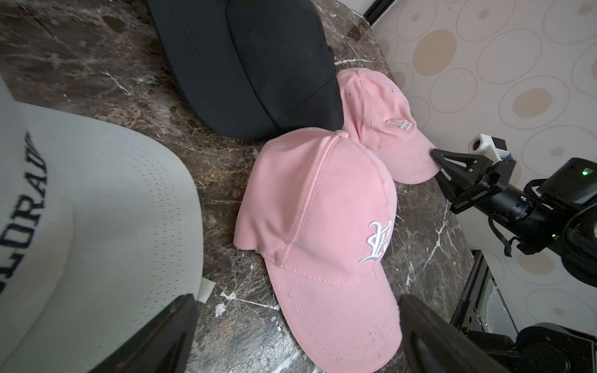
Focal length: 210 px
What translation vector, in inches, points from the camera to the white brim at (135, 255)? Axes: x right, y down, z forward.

(-4.3, 1.7, 5.6)

